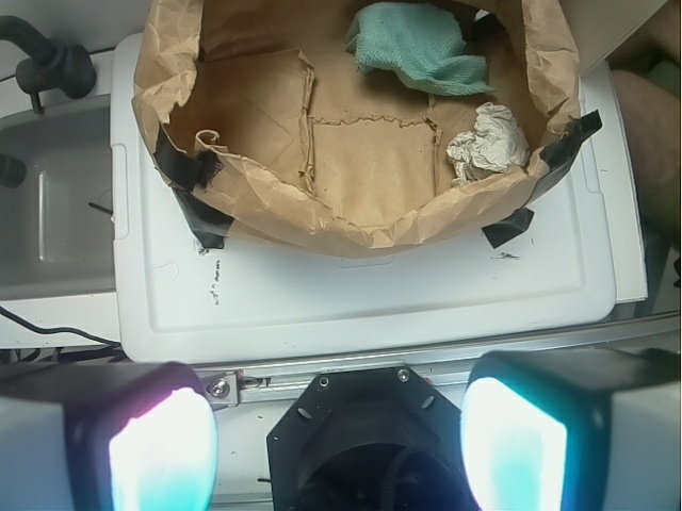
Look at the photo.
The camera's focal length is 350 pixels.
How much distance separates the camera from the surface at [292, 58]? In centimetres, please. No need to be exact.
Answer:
29cm
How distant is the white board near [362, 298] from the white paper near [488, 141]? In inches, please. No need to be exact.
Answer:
6in
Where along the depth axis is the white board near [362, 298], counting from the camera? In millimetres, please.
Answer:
279mm
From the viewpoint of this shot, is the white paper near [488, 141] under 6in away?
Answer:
No
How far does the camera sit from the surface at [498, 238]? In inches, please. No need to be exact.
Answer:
11in
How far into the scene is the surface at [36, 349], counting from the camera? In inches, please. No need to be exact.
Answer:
12in
